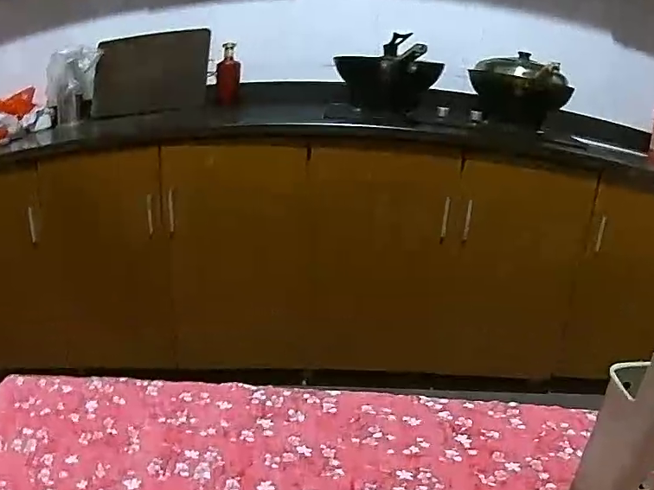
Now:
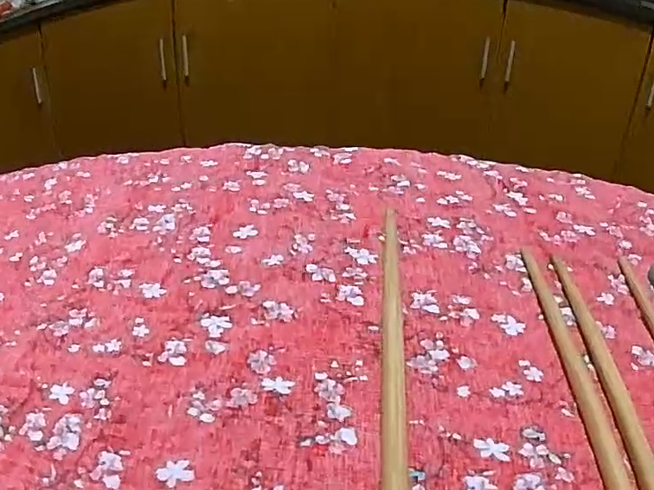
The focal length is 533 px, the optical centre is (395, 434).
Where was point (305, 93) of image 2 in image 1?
[281, 253]
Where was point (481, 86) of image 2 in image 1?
[441, 244]
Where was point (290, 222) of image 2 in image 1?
[297, 479]
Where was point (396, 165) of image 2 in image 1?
[371, 413]
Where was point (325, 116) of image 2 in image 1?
[299, 275]
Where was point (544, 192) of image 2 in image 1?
[485, 429]
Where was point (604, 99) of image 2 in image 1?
[554, 248]
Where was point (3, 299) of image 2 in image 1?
out of view
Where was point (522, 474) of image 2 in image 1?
out of view
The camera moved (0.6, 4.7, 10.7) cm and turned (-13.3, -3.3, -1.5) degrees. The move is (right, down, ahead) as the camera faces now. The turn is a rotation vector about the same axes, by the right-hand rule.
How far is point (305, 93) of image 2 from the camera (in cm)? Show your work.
Same point in image 1: (281, 253)
Lens distortion: too large to triangulate
Depth: about 105.5 cm
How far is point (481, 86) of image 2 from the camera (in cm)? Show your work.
Same point in image 1: (441, 244)
Lens distortion: too large to triangulate
Depth: about 104.9 cm
